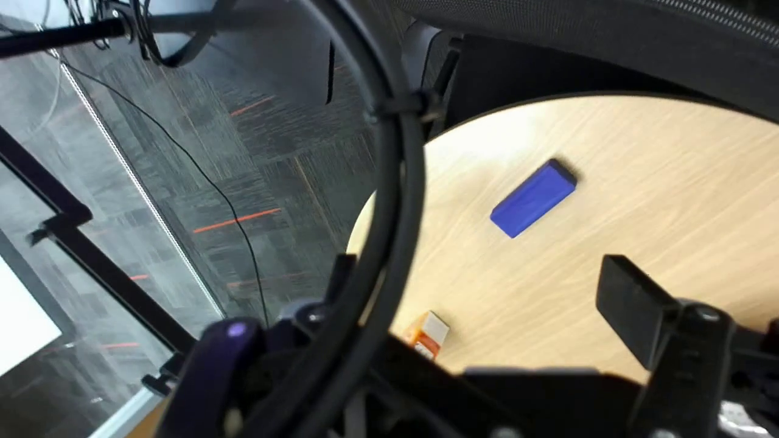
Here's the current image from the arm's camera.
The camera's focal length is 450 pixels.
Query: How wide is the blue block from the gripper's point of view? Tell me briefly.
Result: About 5.4 cm, judging by the image.
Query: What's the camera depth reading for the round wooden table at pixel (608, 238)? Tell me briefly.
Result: Close to 64.3 cm.
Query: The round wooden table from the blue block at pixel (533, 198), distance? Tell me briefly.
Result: The distance is about 12.6 cm.
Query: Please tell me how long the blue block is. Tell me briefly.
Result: Estimated 12.6 cm.
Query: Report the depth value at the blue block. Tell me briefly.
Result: 63.1 cm.
